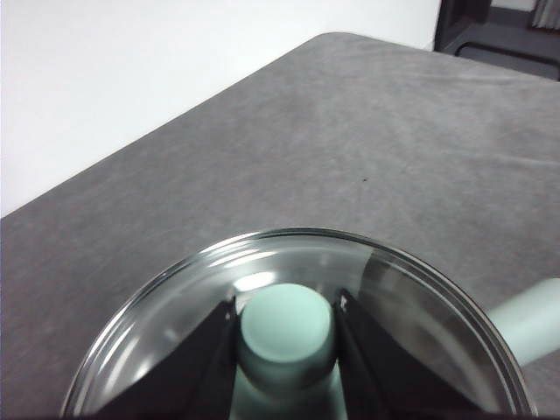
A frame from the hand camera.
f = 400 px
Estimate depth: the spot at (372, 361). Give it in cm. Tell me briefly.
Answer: The depth is 8.2 cm.
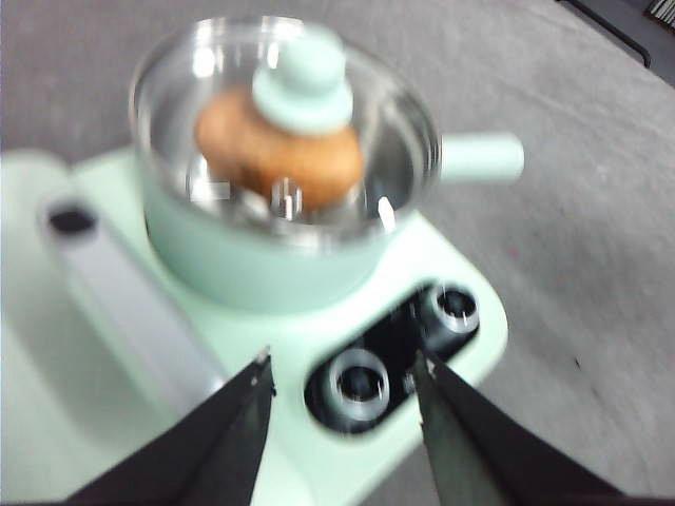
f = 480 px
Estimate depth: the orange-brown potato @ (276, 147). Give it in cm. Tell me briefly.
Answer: The depth is 25.0 cm.
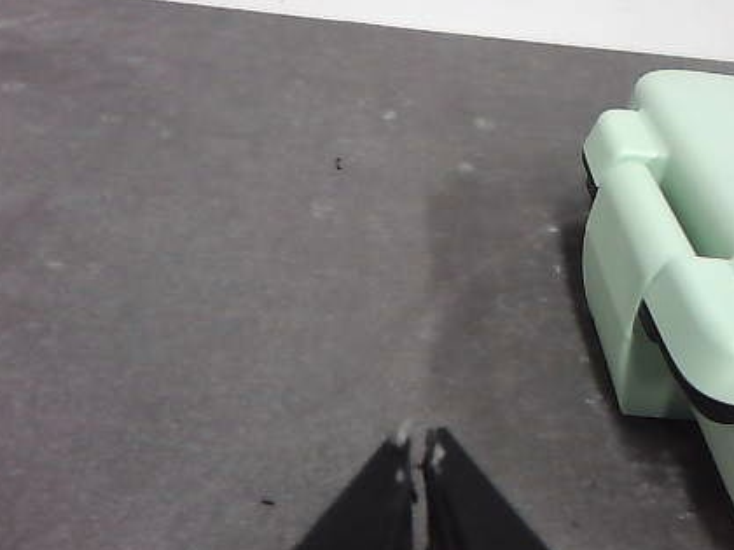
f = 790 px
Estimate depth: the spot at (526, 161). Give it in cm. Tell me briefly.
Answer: The depth is 48.3 cm.
